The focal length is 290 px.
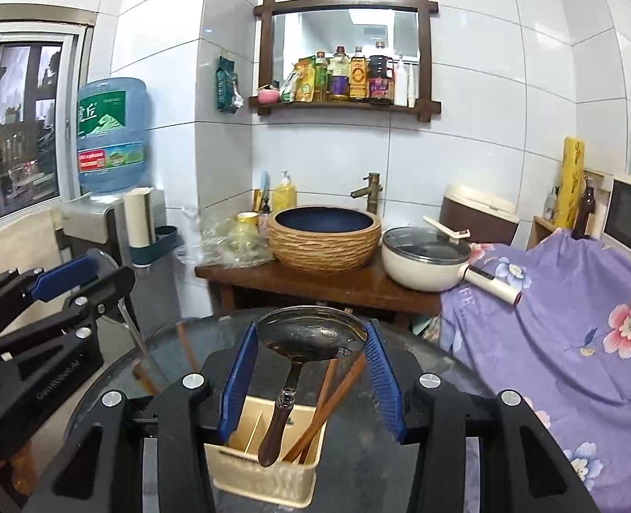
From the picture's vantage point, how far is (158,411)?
6.2cm

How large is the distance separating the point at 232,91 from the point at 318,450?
3.431ft

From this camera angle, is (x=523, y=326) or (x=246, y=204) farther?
(x=246, y=204)

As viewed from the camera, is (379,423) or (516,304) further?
(516,304)

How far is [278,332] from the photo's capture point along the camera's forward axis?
12.1 cm

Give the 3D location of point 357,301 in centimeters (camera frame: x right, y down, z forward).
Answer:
(11.8, 12.8, 80.4)

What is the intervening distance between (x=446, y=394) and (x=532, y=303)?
0.769 metres

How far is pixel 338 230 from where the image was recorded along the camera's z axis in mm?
1075

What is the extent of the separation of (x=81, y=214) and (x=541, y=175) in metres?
1.761

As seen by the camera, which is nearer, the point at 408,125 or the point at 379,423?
the point at 379,423

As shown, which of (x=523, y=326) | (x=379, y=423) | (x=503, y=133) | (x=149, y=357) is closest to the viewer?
(x=379, y=423)

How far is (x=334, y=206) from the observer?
1.127 meters

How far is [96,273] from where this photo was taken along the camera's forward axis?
0.160m

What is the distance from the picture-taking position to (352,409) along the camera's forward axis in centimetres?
43.5

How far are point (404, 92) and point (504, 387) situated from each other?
100.6 cm

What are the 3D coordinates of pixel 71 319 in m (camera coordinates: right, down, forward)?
(-0.111, 0.029, 0.093)

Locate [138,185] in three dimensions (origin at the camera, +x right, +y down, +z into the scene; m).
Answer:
(-0.625, -0.248, 0.851)

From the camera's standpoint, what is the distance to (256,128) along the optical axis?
116.4 cm

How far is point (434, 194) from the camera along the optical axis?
3.549ft

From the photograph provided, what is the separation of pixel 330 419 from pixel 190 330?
15.10 inches

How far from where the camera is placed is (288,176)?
120.3 cm

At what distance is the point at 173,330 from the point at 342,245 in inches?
20.14

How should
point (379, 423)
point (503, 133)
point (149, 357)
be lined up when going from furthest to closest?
point (503, 133), point (149, 357), point (379, 423)
